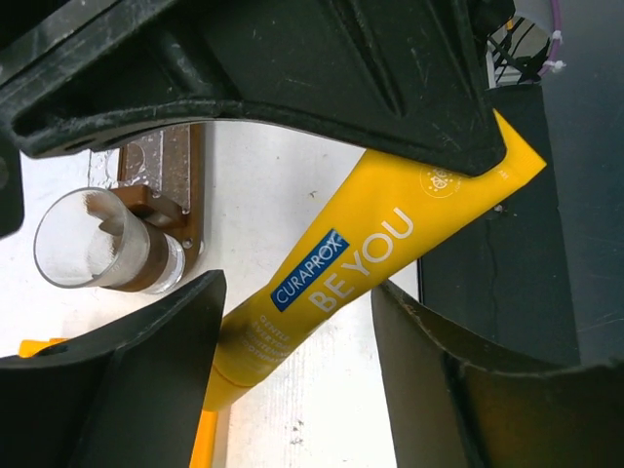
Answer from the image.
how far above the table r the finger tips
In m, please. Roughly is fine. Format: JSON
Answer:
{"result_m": 0.24}
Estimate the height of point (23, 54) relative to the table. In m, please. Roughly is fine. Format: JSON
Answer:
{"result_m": 0.34}
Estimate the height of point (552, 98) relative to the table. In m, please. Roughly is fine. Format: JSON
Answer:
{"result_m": 0.00}
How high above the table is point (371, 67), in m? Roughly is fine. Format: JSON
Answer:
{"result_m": 0.31}
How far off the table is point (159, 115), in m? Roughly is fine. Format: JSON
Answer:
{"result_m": 0.32}
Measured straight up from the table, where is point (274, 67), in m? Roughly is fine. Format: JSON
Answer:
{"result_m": 0.31}
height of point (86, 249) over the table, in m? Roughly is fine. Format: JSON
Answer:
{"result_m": 0.10}
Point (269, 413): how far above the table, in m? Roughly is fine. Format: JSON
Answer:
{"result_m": 0.00}
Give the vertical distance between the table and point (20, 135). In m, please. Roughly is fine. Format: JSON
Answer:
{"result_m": 0.33}
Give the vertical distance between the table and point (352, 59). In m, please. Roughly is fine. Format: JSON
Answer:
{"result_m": 0.31}
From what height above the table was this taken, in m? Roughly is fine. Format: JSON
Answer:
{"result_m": 0.39}
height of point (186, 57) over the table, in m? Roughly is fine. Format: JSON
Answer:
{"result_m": 0.32}
